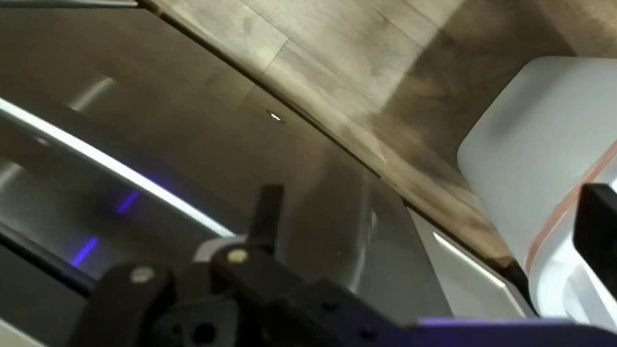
(1) How far back from the lens is the bin at (543, 122)? Give it in millimetres. Leave out the unit.
Solution: 812
(2) how far away is pixel (539, 147) from the camera in this shot
Give it in millimetres. Leave out the unit.
Solution: 772
(3) Estimate the true distance between the bin at (543, 122) and pixel (533, 60). Give it in millimetres. Leave out the unit.
Solution: 260
(4) How much distance separates the camera from pixel (533, 60)? Give it in millimetres. Leave out the unit.
Solution: 1018
